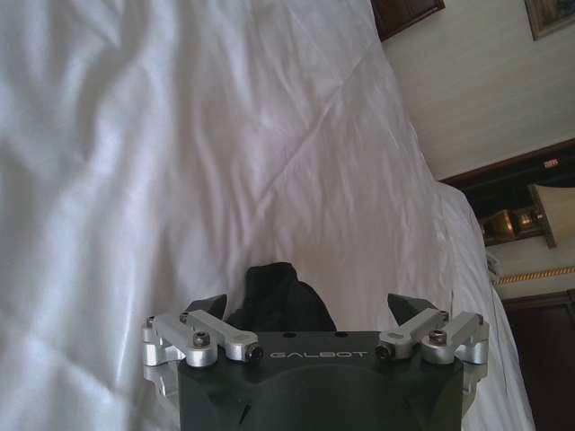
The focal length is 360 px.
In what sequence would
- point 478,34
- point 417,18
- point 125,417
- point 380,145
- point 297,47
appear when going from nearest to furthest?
point 125,417, point 297,47, point 380,145, point 417,18, point 478,34

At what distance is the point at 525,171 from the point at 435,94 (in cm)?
108.7

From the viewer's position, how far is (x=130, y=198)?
0.808 ft

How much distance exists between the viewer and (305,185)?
47.1 cm

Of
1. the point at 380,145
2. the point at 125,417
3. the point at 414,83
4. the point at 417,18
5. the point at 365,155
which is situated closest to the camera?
the point at 125,417

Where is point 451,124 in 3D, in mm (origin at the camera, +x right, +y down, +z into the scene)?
(1538, -908, 3336)

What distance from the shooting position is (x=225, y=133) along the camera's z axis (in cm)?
36.4

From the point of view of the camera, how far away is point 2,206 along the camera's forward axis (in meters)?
0.186

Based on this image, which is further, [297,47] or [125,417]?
[297,47]

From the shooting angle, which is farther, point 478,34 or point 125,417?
point 478,34

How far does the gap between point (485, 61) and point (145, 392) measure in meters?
3.557

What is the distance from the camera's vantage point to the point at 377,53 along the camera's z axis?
46.36 inches

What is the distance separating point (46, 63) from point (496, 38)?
3484 mm

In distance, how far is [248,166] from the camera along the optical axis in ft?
1.245

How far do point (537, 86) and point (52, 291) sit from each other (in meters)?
3.743

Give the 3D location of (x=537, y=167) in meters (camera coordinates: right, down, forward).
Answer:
(2.256, -0.479, 3.186)

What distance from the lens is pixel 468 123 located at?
3.288 metres

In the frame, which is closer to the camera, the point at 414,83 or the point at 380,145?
the point at 380,145

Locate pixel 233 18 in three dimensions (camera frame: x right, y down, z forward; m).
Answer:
(-0.070, -0.251, 0.438)

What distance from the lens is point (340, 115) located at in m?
0.668

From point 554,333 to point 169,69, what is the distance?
90.03 inches

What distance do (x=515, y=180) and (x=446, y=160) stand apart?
63.9cm

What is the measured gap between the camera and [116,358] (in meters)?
0.207
